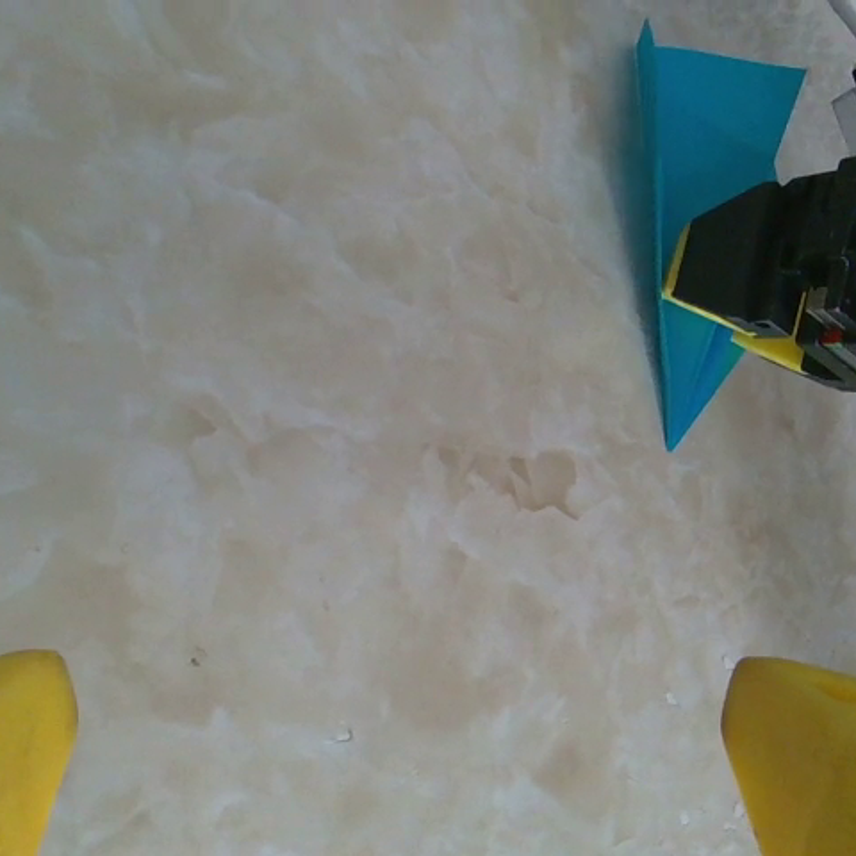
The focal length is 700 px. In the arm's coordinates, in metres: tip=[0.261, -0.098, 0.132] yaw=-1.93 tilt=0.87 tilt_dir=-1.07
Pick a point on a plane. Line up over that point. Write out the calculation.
Plane: at (691, 143)
Where the gripper would land: (124, 616)
Gap right in the image ~ 0.240 m
Gap up in the image ~ 0.213 m
Image right, in the arm's axes = (cos(yaw), sin(yaw)) = (cos(-1.93), sin(-1.93)) = (-0.352, -0.936)
Image up, in the arm's axes = (-sin(yaw), cos(yaw)) = (0.936, -0.352)
Move = gap right * image right + gap up * image up = 0.240 * (-0.352, -0.936) + 0.213 * (0.936, -0.352) = (0.115, -0.300) m
Target = tip + move = (0.261, -0.098) + (0.115, -0.300) = (0.376, -0.398) m
Distance to move = sqrt(0.115**2 + (-0.300)**2) = 0.321 m
Lined up to begin with (within 0.02 m)? 0.321 >= 0.02, so no
